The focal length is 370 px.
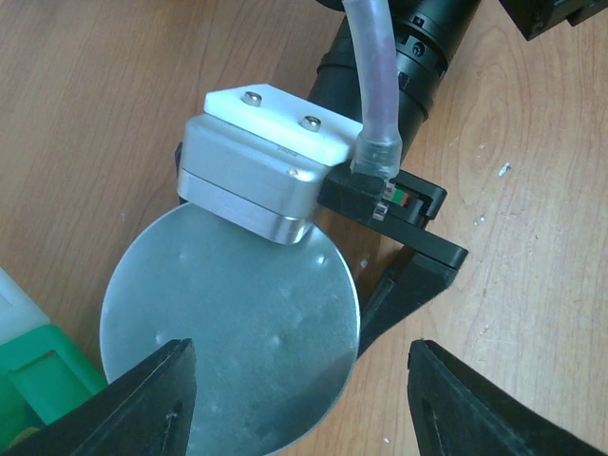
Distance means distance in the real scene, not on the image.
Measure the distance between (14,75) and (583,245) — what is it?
39.0 cm

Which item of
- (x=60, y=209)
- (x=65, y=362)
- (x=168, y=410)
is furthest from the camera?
(x=60, y=209)

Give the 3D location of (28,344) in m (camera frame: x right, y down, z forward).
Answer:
(-0.132, 0.056, 0.178)

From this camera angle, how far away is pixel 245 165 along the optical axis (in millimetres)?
122

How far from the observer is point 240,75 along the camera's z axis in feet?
0.83

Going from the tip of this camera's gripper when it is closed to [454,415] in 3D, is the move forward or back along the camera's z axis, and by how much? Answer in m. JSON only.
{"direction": "back", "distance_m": 0.027}

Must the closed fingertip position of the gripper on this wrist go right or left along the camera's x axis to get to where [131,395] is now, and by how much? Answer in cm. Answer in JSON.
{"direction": "left", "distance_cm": 3.0}

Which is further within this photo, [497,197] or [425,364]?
[497,197]

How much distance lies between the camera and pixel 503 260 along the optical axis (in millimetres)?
215

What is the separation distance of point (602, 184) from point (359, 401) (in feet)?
0.64

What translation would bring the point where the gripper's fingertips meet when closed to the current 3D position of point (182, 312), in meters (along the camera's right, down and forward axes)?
(-0.036, -0.010, 0.017)

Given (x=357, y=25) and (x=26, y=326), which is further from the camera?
(x=26, y=326)

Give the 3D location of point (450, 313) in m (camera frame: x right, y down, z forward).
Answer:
(0.085, 0.048, 0.210)

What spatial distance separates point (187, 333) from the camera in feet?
0.36

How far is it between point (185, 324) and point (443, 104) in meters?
0.21

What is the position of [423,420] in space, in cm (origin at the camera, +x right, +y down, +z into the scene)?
(2.8, 4.4, 8.5)

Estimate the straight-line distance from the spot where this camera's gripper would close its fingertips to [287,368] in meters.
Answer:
0.01

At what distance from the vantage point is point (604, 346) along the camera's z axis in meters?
0.20

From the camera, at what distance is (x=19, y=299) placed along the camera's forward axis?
0.19m

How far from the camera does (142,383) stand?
0.225 feet

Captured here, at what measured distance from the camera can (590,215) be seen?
0.717 feet

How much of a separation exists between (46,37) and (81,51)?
0.102ft

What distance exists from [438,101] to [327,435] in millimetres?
213

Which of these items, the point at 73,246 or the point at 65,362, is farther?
the point at 73,246

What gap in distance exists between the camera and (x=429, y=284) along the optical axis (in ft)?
0.49

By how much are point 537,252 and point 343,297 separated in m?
0.17

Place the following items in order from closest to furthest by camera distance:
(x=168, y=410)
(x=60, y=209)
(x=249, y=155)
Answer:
(x=168, y=410) → (x=249, y=155) → (x=60, y=209)
